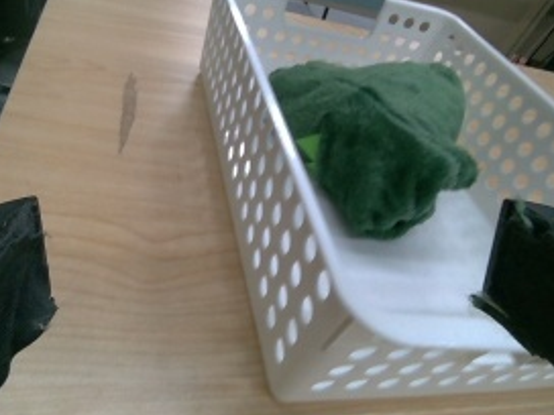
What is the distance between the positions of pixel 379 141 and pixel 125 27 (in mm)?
247

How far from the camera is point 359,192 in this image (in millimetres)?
247

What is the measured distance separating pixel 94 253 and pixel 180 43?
23.7cm

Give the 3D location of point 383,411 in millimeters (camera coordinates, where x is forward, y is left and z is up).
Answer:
(199, -45, -89)

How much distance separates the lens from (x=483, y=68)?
0.345 metres

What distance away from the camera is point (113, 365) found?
6.59 inches

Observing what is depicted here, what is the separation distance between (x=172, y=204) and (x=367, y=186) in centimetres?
10.6

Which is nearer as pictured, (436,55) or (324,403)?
(324,403)

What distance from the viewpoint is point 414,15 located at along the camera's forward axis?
0.371 meters

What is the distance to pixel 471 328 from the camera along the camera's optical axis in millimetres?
138

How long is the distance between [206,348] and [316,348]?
0.059m

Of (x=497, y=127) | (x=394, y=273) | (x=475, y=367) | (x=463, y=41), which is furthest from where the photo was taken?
(x=463, y=41)

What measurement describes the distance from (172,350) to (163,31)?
0.297 meters

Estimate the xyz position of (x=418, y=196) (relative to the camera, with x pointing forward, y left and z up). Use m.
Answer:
(0.239, -0.072, 0.006)

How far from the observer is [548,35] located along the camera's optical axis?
5.948ft

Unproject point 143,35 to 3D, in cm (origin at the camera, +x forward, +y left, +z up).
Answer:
(36.0, 11.3, 14.6)

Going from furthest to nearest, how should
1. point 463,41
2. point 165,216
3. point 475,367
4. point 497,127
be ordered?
point 463,41 → point 497,127 → point 165,216 → point 475,367

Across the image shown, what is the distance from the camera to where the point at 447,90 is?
11.44 inches

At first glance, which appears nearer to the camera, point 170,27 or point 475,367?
point 475,367

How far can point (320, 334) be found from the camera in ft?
0.475

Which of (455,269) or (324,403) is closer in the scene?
(324,403)

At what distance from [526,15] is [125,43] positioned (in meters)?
1.865

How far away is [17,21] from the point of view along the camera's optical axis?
1.171m
